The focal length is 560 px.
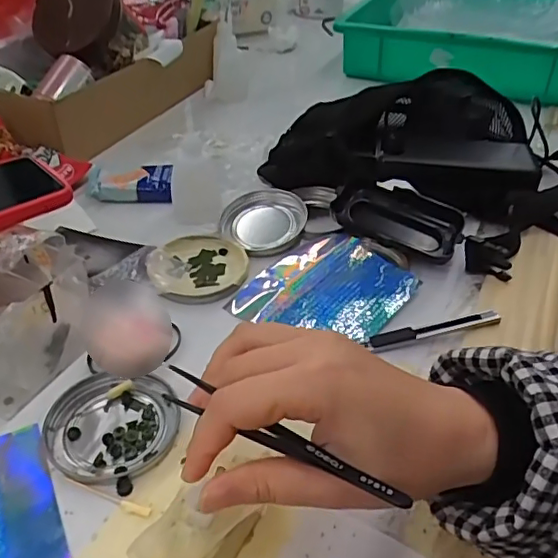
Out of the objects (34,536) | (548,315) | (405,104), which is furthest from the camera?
(405,104)

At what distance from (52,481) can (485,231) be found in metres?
0.42

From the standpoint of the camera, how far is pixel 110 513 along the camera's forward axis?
0.30 metres

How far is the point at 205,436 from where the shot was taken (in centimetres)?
23.7

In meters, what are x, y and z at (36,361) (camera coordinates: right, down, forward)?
(-0.159, 0.054, 0.368)

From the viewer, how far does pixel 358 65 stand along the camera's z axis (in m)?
0.83

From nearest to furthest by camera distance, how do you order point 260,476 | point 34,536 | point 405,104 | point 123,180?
point 260,476, point 34,536, point 123,180, point 405,104

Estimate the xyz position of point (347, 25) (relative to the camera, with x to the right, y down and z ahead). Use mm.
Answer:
(96, -354, 783)

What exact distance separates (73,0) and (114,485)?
50.1 centimetres

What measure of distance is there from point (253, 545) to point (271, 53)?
848 millimetres

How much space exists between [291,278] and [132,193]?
19.9 cm

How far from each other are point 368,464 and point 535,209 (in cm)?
37.3

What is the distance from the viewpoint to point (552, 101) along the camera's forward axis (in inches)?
29.15

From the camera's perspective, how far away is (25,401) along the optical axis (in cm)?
36.1

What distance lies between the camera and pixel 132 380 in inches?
14.47

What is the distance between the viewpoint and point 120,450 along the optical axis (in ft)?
1.09

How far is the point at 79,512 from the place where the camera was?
0.30 meters

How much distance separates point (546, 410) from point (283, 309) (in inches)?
8.55

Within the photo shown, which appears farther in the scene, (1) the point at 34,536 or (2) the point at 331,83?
(2) the point at 331,83

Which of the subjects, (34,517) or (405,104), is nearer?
(34,517)

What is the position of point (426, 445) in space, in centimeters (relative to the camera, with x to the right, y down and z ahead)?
(6.2, 7.0, 23.5)

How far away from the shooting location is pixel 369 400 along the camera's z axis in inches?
9.13

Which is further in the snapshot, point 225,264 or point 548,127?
point 548,127
